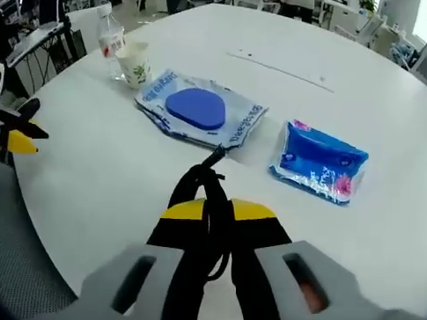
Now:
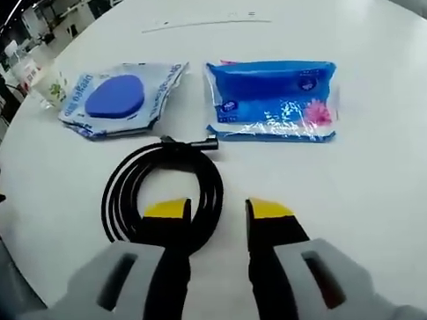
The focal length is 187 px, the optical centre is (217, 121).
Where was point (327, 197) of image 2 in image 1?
[328, 242]
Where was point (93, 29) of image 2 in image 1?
[175, 22]
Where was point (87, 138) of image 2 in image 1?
[163, 131]
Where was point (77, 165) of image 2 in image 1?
[145, 149]
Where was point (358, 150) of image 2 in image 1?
[359, 219]
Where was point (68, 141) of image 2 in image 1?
[139, 124]
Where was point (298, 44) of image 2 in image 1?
[349, 123]
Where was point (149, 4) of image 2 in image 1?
[235, 24]
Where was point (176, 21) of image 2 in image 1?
[259, 57]
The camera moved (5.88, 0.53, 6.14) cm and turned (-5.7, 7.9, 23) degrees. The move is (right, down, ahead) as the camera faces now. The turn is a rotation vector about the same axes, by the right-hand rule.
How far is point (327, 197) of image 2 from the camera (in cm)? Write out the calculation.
Same point in image 1: (328, 242)
Lens distortion: too large to triangulate
Depth by eye ≈ 12.7 cm
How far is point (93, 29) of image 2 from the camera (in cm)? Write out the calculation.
Same point in image 1: (175, 22)
Lens distortion: too large to triangulate
Depth by eye ≈ 53.4 cm
